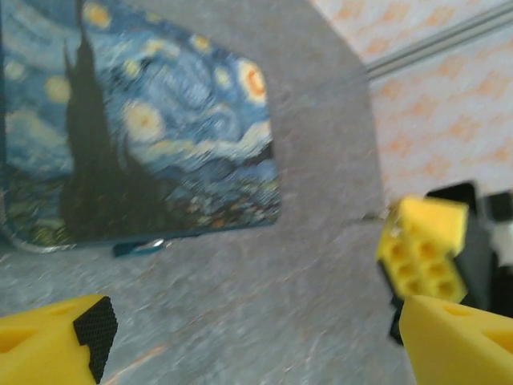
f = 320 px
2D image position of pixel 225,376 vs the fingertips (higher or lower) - Lower.
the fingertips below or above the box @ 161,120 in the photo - Below.
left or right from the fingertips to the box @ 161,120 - Left.
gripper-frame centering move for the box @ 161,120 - Left 5.3 cm and up 3.3 cm.
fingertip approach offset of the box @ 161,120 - 10.2 cm.
